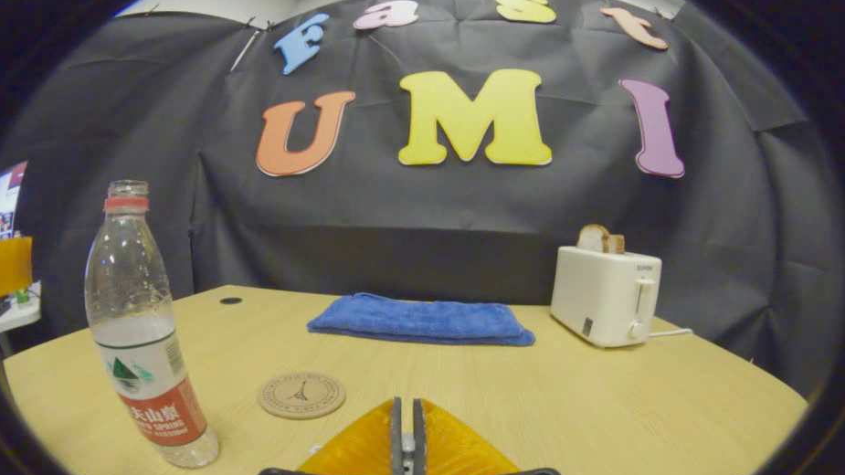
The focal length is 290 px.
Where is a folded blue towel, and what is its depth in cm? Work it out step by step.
Pixel: (420, 321)
Endpoints: (322, 313), (526, 328)
Size in the image = √((526 - 322)² + (328 - 313)²) = 205 px
Actual size ≈ 35.6 cm
Distance = focal length · actual size / size in the image = 290 · 35.6 / 205 = 50.4 cm
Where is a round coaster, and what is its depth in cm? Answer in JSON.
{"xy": [302, 395], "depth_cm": 27.0}
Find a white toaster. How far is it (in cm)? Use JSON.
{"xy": [607, 296], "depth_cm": 38.1}
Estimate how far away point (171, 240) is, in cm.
69.8
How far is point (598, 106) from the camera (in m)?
0.50
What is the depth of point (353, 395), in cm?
28.8
